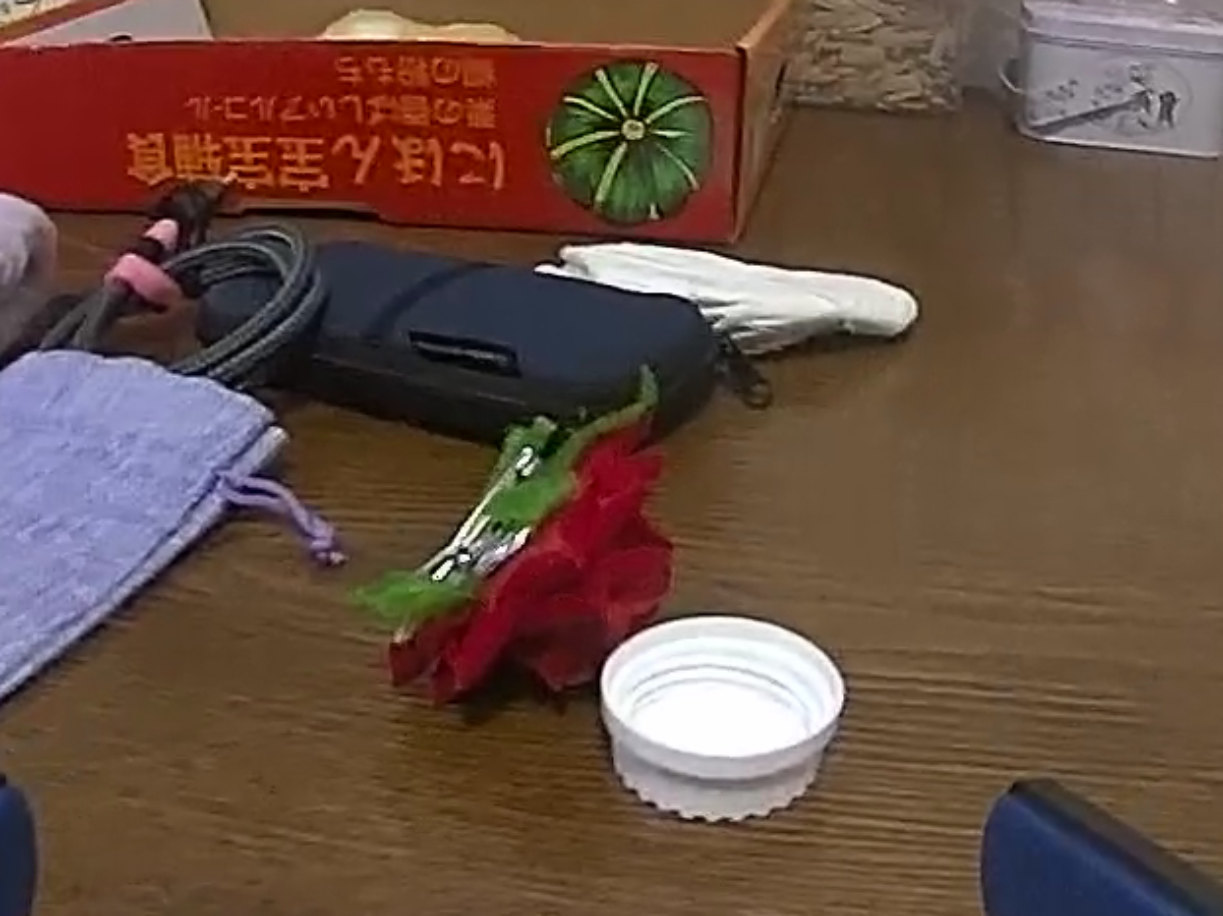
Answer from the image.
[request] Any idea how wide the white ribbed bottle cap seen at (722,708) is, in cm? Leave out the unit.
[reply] 3.9
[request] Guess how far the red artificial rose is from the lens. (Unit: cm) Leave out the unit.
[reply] 24.6
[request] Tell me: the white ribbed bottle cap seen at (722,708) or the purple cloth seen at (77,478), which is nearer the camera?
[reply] white ribbed bottle cap
